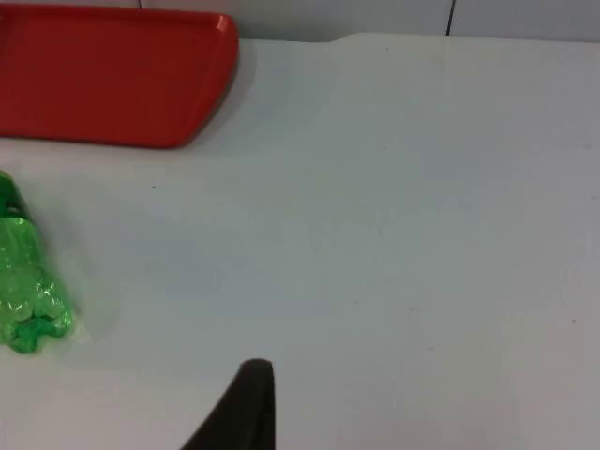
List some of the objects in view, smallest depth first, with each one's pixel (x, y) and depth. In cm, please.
1. green plastic bottle: [34, 304], 42.2 cm
2. red tray: [104, 75], 67.8 cm

